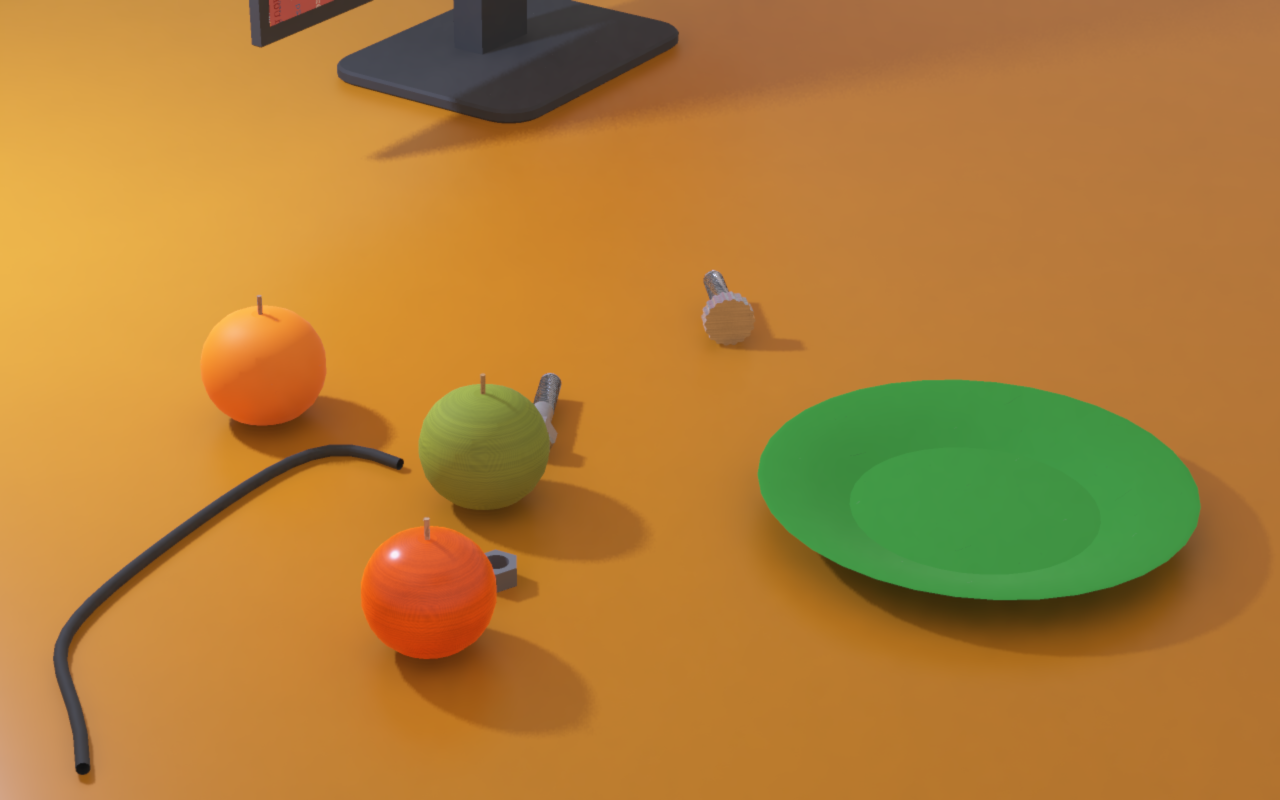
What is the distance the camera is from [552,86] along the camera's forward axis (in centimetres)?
168.5

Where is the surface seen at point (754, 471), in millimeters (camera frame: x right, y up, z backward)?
(58, -36, -1234)

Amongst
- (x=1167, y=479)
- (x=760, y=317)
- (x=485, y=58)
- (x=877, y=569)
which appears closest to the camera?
(x=877, y=569)

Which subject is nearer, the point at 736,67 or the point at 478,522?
the point at 478,522

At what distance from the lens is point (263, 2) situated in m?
1.508

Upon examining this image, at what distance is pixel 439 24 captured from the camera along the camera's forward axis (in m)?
1.795

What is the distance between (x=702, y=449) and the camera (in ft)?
4.114

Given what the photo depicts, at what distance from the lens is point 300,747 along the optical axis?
1.023 m

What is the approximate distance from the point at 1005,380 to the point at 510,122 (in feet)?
1.528

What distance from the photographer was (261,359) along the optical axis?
1233 millimetres

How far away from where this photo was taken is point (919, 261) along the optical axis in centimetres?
146.2

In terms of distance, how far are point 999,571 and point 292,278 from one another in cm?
49.2

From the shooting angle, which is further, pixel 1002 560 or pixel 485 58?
pixel 485 58

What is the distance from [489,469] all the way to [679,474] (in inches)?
4.50

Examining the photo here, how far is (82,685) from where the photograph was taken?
3.479ft

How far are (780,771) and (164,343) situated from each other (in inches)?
19.84

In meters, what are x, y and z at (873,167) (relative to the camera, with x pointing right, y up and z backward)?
(0.153, 0.152, -1.590)
